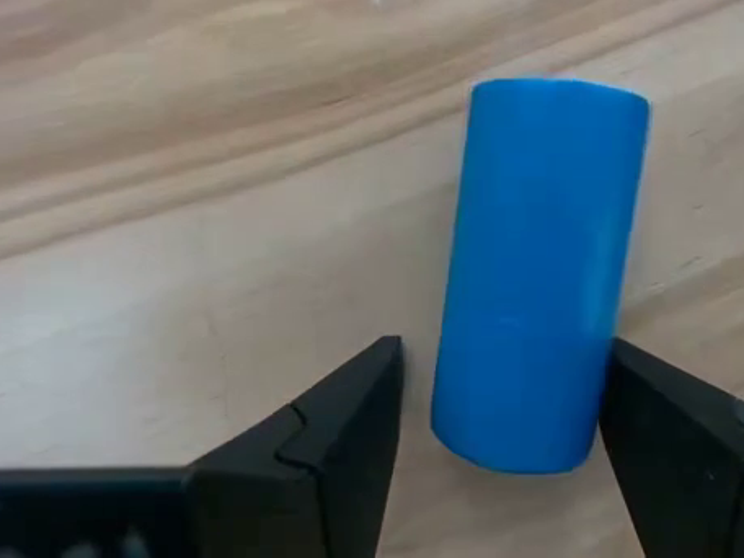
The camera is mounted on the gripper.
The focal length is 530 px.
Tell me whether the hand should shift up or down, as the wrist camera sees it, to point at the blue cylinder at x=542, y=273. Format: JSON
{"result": "up"}

